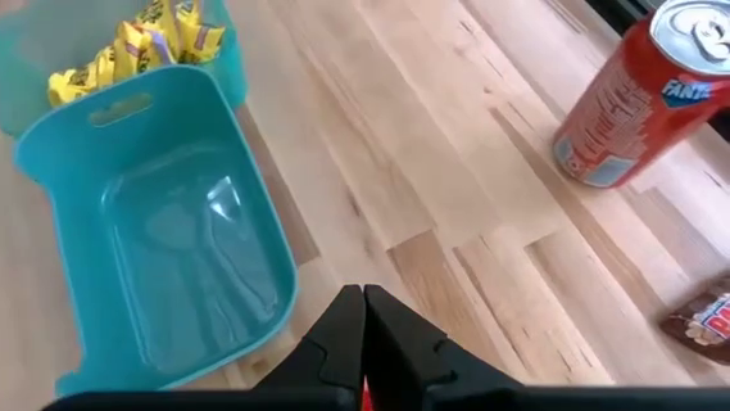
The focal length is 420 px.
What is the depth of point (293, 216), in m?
0.328
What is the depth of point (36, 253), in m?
0.335
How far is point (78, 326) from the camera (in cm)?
25.8
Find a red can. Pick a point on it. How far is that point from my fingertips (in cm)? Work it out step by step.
Where the fingertips would meet: pixel (367, 301), depth ~ 10.9 cm
Red can: pixel (638, 94), depth ~ 22.8 cm
Ahead = object depth - fingertip depth = 22.8 - 10.9 = 11.9 cm
Right of the fingertips ~ 16.1 cm
Down from the fingertips ~ -9.4 cm
Straight-line distance = sqrt(ahead**2 + right**2 + down**2) = sqrt(11.9**2 + 16.1**2 + (-9.4)**2) = 22.1 cm
